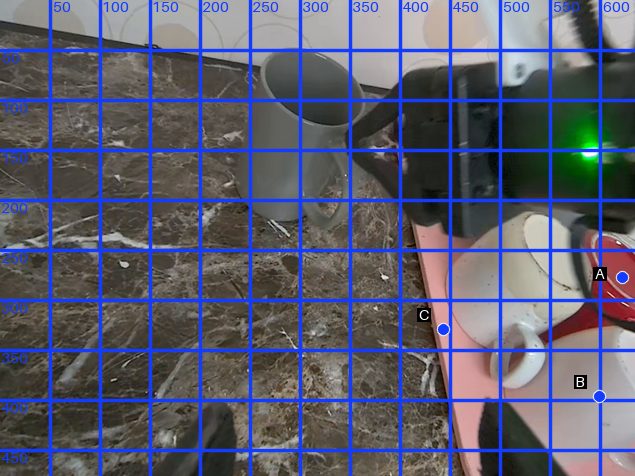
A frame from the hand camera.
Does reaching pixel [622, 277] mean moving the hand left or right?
right
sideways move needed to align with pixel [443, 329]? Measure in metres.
right by 0.079
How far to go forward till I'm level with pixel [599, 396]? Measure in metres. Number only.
0.131
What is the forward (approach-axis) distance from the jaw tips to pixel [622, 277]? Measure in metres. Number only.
0.229
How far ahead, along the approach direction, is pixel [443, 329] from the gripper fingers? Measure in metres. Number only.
0.212
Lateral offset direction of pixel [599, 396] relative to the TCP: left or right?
right
